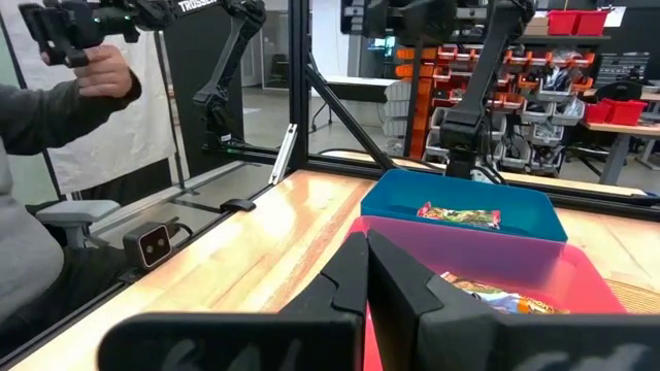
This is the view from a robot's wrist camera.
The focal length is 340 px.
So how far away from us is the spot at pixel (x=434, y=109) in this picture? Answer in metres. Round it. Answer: 2.44
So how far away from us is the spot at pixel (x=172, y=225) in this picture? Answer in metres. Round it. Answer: 0.45
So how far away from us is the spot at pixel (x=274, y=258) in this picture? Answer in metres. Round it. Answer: 0.45
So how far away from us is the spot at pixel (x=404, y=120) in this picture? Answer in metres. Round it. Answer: 2.68
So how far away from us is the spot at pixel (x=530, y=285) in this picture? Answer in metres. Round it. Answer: 0.39
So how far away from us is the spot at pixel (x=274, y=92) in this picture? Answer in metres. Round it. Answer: 4.46
